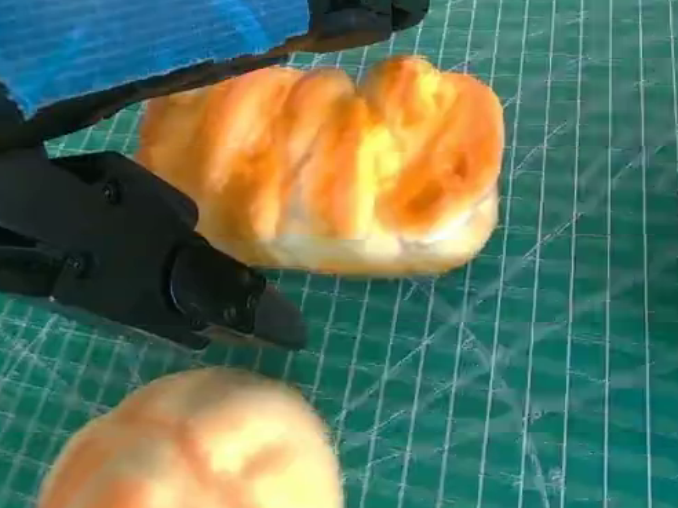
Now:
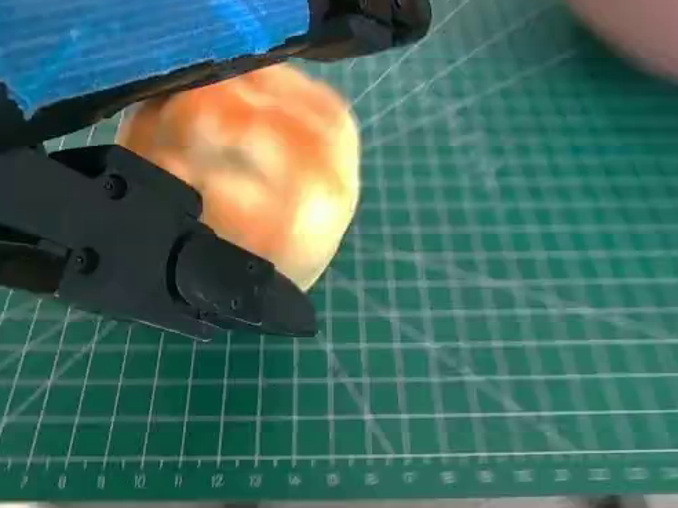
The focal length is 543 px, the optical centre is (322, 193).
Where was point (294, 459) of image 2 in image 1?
out of view
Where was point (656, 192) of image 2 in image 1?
out of view
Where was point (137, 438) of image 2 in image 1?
out of view
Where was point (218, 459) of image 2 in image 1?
out of view
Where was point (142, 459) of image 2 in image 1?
out of view
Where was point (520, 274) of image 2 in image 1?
out of view
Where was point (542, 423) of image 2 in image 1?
out of view
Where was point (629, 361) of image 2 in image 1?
out of view
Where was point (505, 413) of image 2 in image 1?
out of view
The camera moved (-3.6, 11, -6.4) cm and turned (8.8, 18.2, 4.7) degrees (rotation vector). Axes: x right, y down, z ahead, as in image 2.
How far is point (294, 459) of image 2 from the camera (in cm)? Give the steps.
Same point in image 1: out of view, so can't triangulate
Depth by eye ≈ 13.5 cm
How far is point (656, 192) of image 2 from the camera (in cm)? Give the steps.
Same point in image 1: out of view, so can't triangulate
Depth by eye ≈ 18.6 cm
